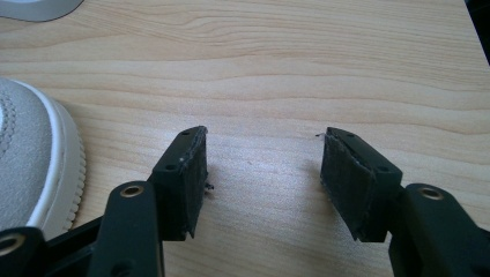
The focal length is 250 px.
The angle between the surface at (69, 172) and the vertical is 5°.
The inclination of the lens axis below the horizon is 61°.
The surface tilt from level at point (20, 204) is 15°.
